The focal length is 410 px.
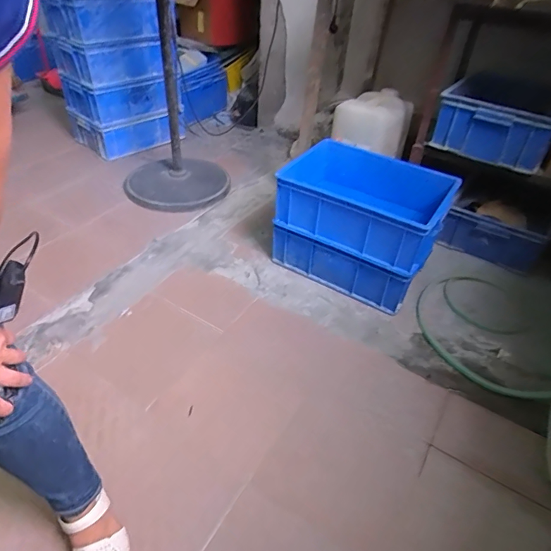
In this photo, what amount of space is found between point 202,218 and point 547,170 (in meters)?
1.199

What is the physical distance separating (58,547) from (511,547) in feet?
2.970

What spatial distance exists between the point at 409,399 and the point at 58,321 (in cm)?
102.0

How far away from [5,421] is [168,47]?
4.707 feet

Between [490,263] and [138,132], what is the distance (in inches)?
69.19

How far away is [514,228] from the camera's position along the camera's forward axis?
1.437 metres

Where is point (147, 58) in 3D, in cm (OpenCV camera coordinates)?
(-62.4, -105.8, 200.4)

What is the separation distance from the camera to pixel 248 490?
922 mm

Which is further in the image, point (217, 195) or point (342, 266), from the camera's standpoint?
point (217, 195)

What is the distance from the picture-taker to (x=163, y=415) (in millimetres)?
1010

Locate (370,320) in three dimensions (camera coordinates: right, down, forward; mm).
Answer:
(294, 141, 1273)

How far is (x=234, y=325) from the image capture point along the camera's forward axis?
1218mm

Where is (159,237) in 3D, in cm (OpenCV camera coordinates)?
(-44.7, -14.8, 158.4)

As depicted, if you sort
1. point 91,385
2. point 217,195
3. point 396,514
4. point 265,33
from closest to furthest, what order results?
point 396,514, point 91,385, point 217,195, point 265,33

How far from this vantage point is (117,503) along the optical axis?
867 millimetres

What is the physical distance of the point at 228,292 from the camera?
134.2cm

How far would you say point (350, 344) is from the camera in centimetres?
120.6

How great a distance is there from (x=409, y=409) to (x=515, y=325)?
510 mm

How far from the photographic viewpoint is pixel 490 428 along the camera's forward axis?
1.032m

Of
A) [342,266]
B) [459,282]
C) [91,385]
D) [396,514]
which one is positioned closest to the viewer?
[396,514]

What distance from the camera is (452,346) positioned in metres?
1.209

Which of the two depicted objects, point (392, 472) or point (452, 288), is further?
point (452, 288)
